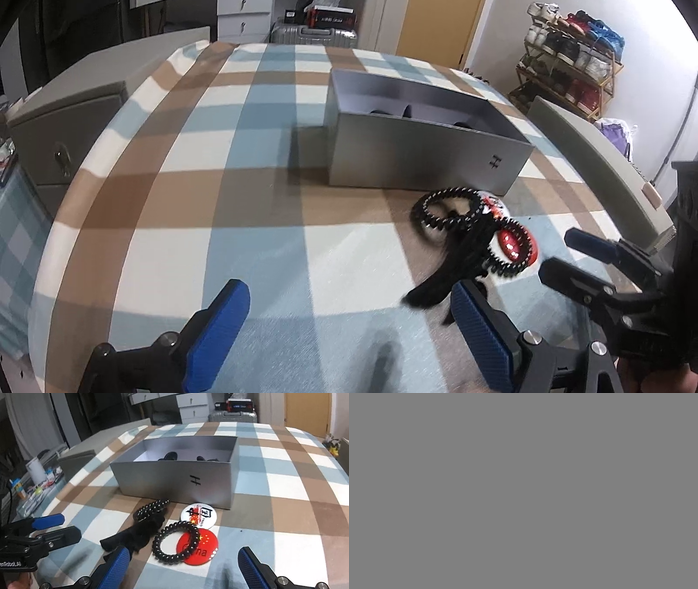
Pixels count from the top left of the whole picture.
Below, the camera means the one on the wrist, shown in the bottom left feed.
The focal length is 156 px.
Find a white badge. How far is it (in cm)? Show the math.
Pixel: (200, 516)
Edges: (183, 508), (216, 520)
Apparent size = sqrt((216 - 183)^2 + (520 - 508)^2) = 35 px
Actual size: about 4.2 cm
Distance = focal length * actual size / apparent size = 156 * 4.2 / 35 = 18.7 cm
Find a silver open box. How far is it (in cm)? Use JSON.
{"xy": [177, 481], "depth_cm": 19.0}
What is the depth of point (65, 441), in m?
2.27
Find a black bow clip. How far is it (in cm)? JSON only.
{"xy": [132, 536], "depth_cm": 16.2}
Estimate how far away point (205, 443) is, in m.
0.24
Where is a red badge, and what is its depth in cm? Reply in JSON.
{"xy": [199, 551], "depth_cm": 14.6}
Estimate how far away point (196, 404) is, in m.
1.43
